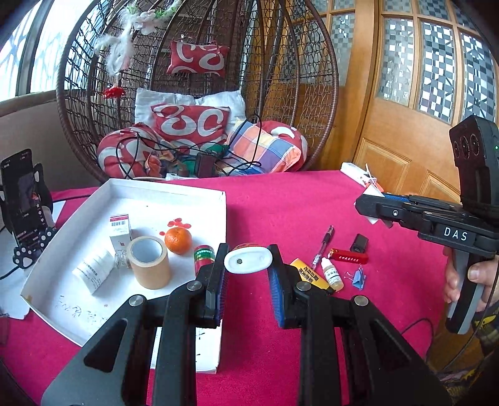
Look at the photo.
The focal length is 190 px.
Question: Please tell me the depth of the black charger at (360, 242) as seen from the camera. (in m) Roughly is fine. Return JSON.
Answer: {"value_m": 0.32}

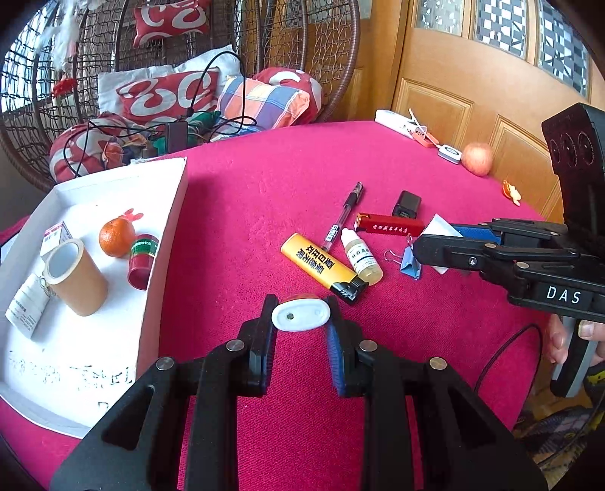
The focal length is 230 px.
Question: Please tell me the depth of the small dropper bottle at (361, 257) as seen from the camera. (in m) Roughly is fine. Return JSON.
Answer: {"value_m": 0.19}

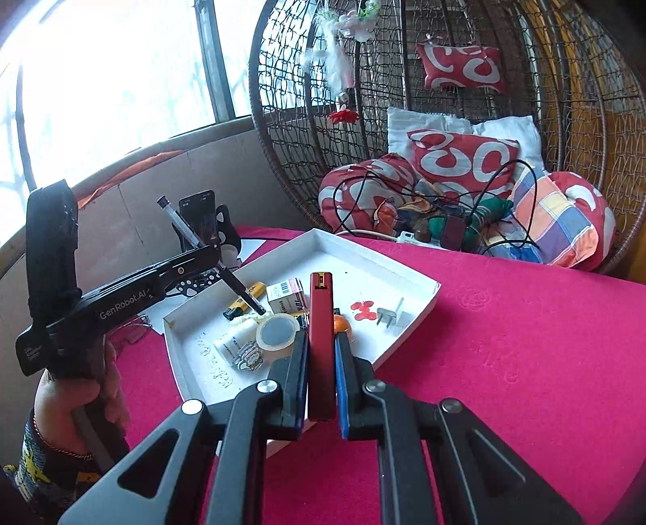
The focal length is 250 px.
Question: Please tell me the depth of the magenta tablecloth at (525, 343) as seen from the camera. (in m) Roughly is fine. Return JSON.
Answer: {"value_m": 0.21}

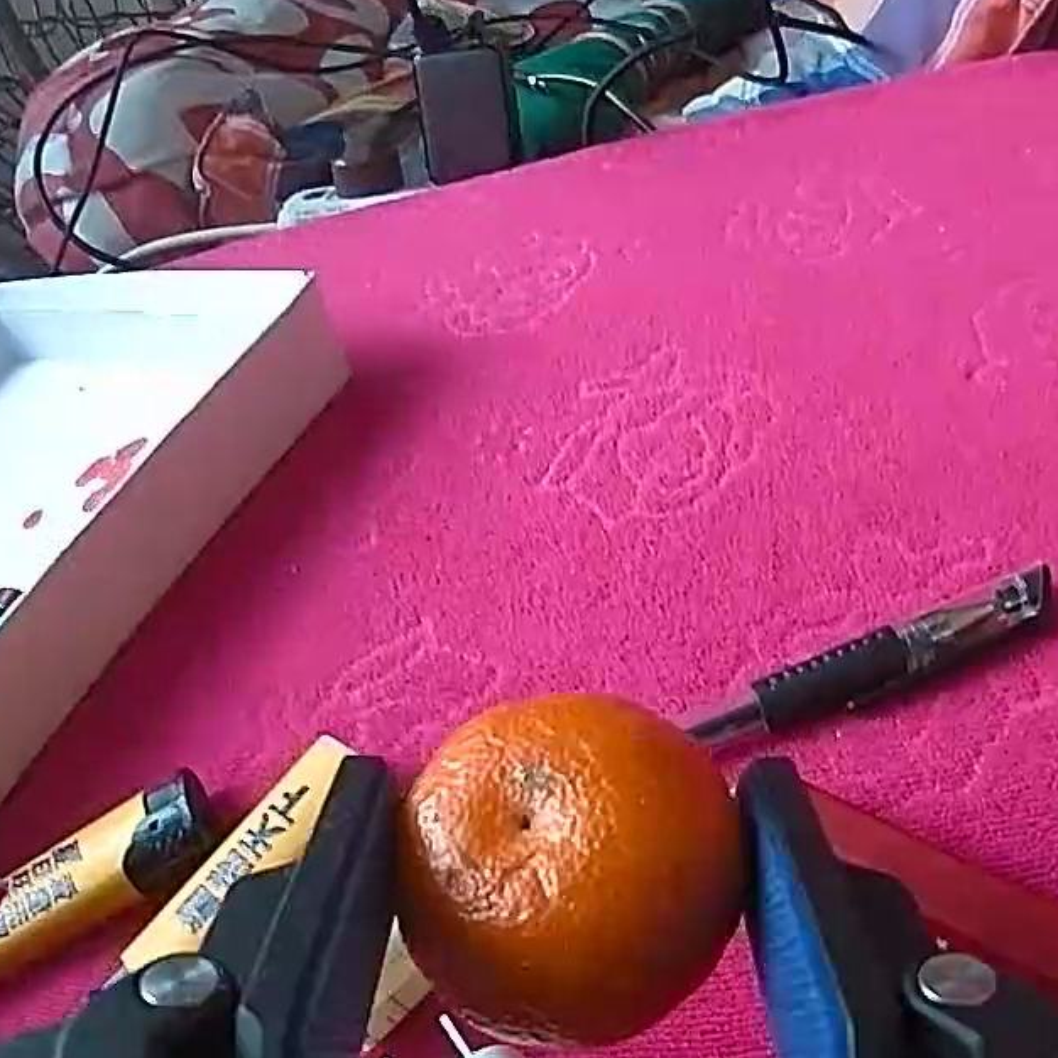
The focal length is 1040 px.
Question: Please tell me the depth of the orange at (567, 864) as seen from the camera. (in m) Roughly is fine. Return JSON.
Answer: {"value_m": 0.10}

